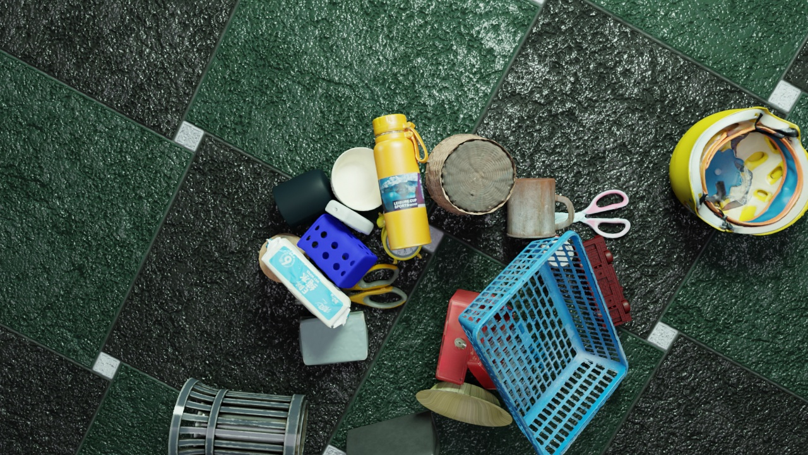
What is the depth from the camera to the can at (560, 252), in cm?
107.2
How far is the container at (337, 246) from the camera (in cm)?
107.3
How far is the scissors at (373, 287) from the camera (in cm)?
113.4
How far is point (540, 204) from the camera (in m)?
1.015
